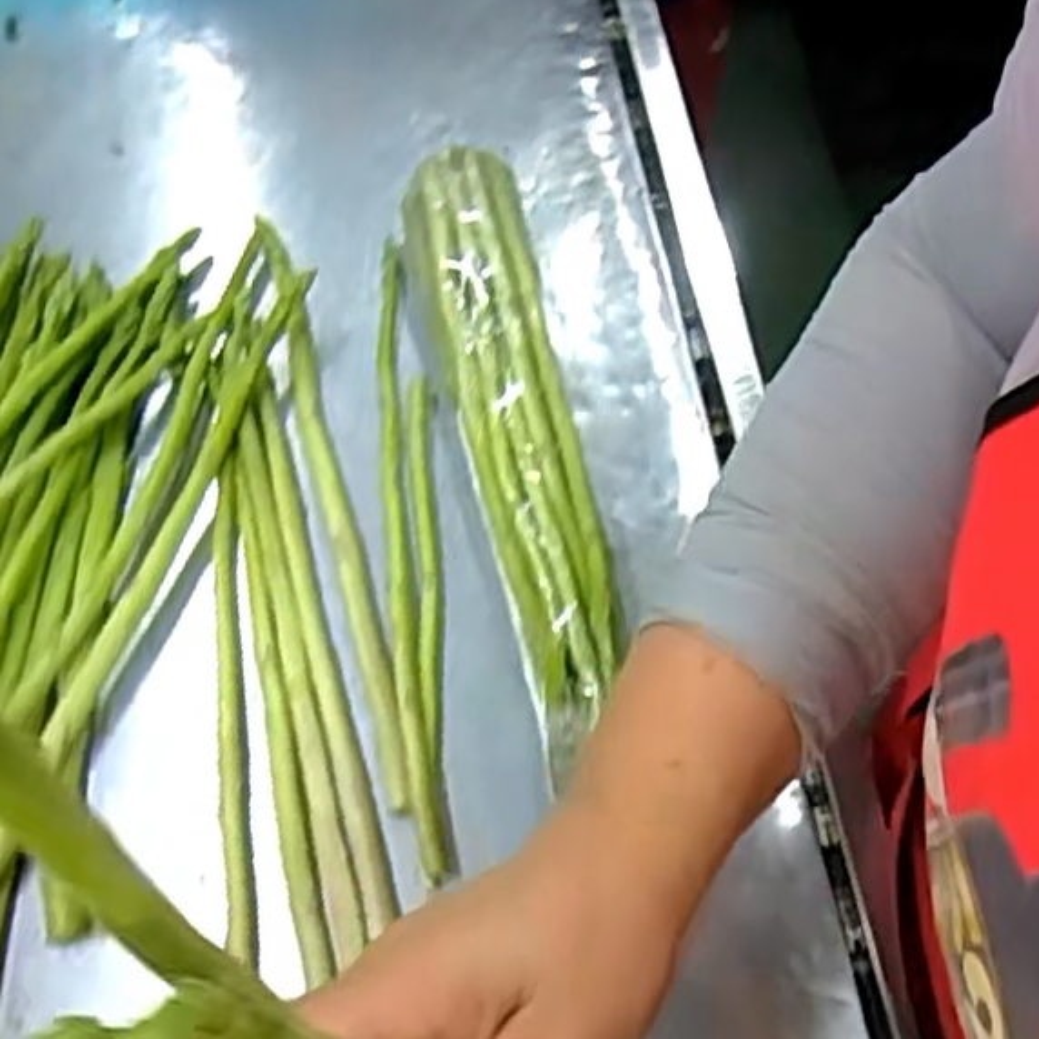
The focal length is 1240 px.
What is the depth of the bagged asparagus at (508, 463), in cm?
57.1
